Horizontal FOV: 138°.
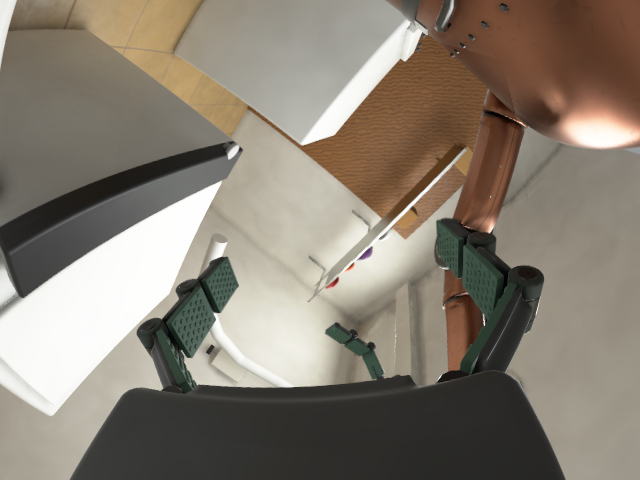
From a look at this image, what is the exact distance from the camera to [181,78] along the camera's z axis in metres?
1.286

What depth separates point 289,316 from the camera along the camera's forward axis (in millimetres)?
2680

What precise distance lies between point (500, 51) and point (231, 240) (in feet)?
9.775

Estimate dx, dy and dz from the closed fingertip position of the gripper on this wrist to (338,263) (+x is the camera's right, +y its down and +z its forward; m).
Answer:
(0.175, 0.221, 2.445)

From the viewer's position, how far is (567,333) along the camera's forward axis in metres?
0.933

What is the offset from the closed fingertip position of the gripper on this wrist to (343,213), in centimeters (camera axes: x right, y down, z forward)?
(23.2, -28.0, 253.2)

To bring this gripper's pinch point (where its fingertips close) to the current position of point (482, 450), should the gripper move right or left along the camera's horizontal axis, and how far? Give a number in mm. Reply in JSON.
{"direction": "right", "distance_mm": 16}

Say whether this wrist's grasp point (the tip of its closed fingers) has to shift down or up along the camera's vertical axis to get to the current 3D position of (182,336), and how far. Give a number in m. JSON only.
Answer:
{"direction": "down", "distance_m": 0.037}

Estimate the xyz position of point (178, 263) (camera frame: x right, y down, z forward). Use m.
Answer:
(-0.439, 0.073, 0.746)

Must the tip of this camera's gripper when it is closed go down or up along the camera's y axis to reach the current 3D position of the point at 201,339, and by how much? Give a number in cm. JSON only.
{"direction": "down", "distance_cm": 4.4}

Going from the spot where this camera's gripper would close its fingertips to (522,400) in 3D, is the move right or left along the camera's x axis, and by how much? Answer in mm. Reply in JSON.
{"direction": "right", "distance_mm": 27}

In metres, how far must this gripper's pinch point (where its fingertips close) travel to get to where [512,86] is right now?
0.241

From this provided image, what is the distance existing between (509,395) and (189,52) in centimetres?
158.6

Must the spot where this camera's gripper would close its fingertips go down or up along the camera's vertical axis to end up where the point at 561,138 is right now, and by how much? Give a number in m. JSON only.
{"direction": "up", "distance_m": 0.117}

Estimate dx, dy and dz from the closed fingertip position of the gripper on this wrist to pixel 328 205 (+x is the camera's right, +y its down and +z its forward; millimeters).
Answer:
(79, -362, 2532)

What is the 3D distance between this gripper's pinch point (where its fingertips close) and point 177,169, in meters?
0.278

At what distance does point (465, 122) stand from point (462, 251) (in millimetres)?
2466

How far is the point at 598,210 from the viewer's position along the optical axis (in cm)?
109.4

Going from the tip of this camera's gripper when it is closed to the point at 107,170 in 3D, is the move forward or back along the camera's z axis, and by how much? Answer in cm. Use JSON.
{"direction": "forward", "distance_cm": 11.8}

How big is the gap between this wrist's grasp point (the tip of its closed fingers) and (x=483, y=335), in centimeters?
11.4
